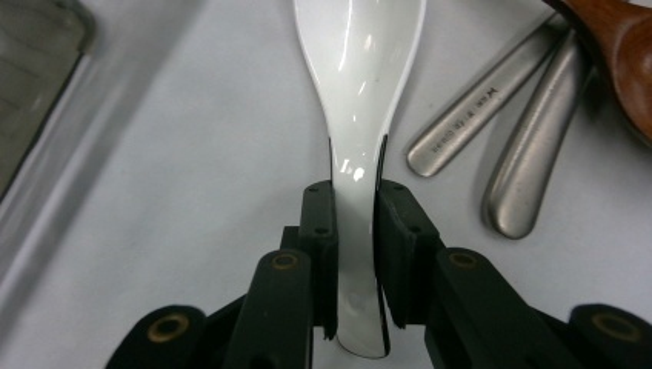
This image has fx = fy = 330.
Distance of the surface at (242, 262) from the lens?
approx. 0.112 meters
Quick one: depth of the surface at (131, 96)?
approx. 0.113 meters
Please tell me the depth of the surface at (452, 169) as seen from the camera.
approx. 0.115 meters
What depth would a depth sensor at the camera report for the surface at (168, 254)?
approx. 0.111 meters
